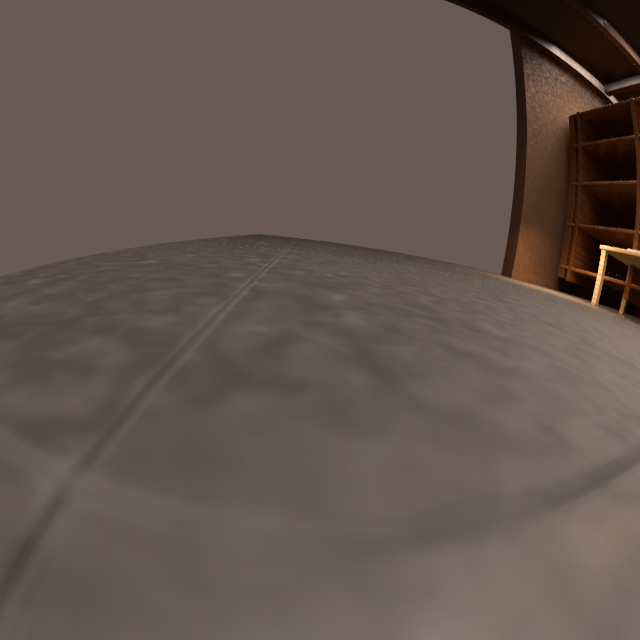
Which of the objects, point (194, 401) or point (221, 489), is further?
point (194, 401)

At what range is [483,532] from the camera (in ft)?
0.237

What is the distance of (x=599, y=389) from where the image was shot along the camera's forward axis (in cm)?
19.0

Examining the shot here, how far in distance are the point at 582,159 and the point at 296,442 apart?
4.745m

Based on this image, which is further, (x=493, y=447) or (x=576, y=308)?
(x=576, y=308)

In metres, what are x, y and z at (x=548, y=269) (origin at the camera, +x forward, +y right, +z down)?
(3.090, 3.170, -0.701)

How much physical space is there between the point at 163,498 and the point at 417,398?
14.5cm

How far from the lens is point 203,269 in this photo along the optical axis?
19.94 inches

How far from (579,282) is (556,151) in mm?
1876

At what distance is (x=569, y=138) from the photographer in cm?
249.6

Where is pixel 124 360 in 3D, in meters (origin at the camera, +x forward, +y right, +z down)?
(0.155, -0.125, 0.026)

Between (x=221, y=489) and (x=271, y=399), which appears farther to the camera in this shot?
(x=271, y=399)

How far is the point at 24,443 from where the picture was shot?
0.068 meters

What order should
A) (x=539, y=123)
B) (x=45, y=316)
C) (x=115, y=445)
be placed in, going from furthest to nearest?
(x=539, y=123)
(x=45, y=316)
(x=115, y=445)

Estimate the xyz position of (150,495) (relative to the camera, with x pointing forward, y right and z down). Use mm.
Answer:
(74, -58, 60)

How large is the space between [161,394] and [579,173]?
469.2 centimetres

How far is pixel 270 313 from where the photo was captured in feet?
0.965

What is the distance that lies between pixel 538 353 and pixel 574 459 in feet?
0.716

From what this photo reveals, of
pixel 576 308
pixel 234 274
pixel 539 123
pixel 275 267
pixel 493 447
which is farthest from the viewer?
pixel 539 123

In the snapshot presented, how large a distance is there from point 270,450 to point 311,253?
3.665ft

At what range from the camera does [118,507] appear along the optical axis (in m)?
0.065

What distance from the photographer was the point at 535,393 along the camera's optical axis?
0.592 feet

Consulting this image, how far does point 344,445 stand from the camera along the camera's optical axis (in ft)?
0.391
